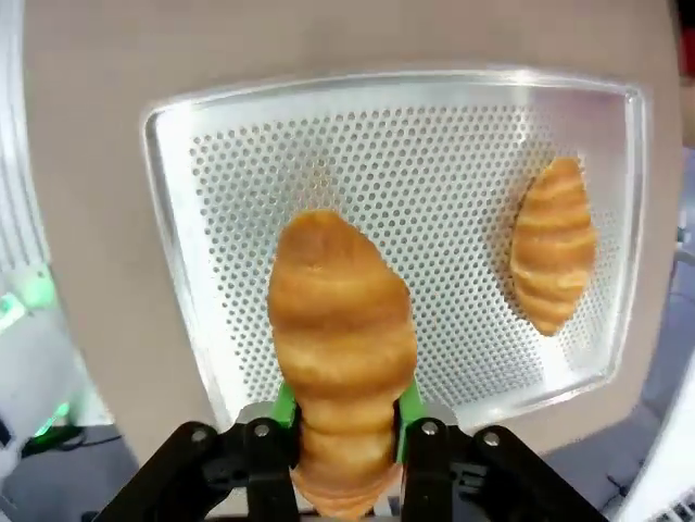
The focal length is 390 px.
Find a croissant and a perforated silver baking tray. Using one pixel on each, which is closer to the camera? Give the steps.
Croissant: at (339, 305), depth ≈ 10.7 cm
Perforated silver baking tray: at (426, 158), depth ≈ 26.6 cm
Depths: 10.7 < 26.6
Answer: croissant
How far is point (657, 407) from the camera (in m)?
0.630
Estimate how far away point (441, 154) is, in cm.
26.6
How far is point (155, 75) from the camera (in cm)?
22.2
